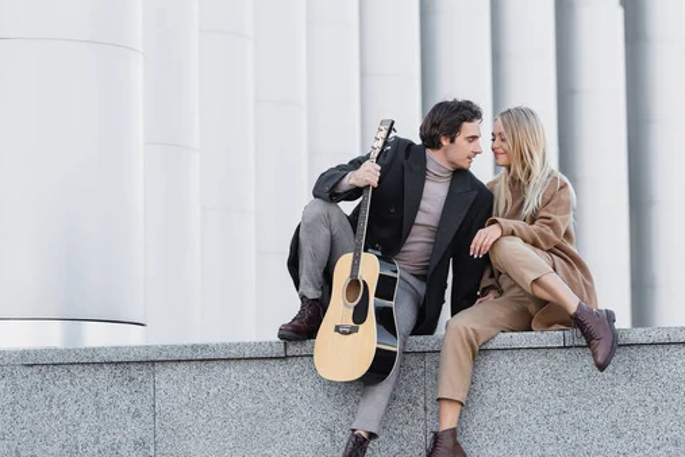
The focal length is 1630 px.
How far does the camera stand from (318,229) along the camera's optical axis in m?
9.40

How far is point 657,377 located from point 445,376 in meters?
1.17

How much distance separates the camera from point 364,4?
1005 inches

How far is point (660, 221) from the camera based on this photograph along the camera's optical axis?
33.7m

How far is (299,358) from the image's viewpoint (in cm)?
951

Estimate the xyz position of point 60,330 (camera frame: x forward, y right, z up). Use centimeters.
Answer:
(1109, -191, -69)

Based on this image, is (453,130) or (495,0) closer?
(453,130)

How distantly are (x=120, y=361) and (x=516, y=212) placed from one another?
2.54 metres

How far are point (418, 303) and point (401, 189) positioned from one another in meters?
0.67

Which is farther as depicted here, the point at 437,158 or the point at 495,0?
the point at 495,0

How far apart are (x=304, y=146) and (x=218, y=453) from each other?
1238 centimetres

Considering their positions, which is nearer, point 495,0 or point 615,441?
point 615,441

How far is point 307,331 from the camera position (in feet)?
30.6

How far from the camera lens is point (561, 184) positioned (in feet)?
31.7

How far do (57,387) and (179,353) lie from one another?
2.77 ft

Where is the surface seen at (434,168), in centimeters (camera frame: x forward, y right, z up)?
(965, 54, 35)

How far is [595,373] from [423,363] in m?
0.97

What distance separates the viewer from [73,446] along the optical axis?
390 inches

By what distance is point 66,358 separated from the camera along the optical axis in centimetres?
994

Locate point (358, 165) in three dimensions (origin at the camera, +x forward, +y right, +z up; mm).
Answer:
(9592, 95, 369)

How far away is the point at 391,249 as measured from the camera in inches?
375
